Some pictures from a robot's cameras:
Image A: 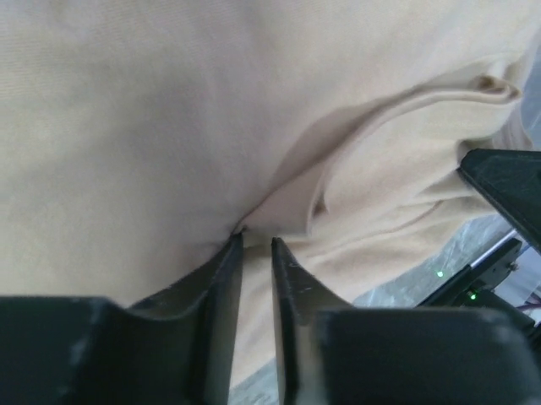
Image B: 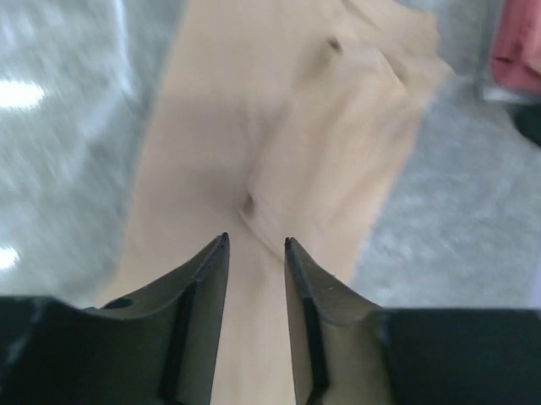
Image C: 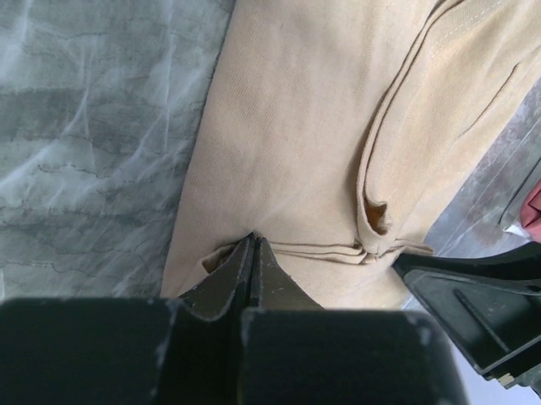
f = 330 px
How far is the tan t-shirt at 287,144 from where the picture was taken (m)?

Roughly 0.134 m from the viewpoint.

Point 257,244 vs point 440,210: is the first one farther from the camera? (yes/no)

No.

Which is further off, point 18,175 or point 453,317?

point 453,317

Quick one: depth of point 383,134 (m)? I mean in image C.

0.159 m.

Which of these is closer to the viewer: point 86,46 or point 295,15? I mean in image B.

Closer: point 86,46

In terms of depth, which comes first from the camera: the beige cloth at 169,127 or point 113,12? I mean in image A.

It looks like point 113,12 is nearer.

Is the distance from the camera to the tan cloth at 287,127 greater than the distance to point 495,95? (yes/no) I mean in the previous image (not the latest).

No.

